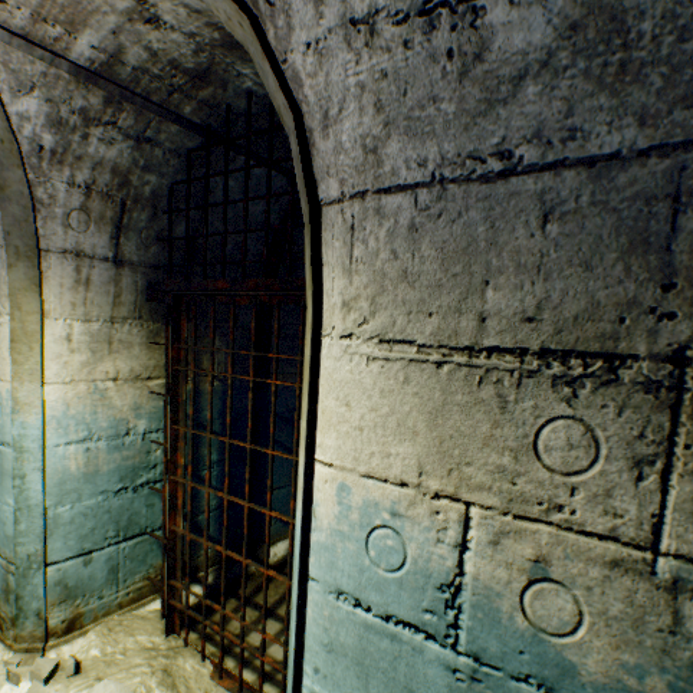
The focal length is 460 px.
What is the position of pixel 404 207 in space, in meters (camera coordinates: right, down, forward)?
(0.13, -0.30, 1.06)

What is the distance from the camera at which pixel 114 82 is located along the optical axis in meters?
2.13

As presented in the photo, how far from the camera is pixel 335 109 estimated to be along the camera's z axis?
112 cm

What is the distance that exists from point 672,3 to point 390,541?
111 cm

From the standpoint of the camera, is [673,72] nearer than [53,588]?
Yes

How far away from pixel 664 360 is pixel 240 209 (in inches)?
110

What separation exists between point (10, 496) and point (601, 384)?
278 cm

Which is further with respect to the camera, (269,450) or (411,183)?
(269,450)

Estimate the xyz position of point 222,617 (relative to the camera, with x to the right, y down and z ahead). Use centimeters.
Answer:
(-67, 146, 234)

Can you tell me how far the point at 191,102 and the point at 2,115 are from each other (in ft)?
2.61

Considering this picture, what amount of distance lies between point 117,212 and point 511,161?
2260mm

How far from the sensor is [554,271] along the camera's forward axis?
34.8 inches

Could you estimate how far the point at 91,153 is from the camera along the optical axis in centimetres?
231

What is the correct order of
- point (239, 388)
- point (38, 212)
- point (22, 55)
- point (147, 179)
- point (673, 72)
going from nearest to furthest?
point (673, 72)
point (22, 55)
point (38, 212)
point (147, 179)
point (239, 388)

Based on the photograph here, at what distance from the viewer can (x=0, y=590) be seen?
2.42m

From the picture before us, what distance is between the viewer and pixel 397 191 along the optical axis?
106cm

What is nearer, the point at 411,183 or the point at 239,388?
the point at 411,183

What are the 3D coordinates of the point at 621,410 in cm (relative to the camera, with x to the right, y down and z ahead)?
(49, 12, 82)

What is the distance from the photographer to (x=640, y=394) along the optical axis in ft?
2.63

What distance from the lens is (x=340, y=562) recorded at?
1.15 meters

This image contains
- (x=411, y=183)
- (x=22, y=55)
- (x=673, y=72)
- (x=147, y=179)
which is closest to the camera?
(x=673, y=72)

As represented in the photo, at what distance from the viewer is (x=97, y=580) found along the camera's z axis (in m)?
2.56

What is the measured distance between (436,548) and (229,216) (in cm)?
264
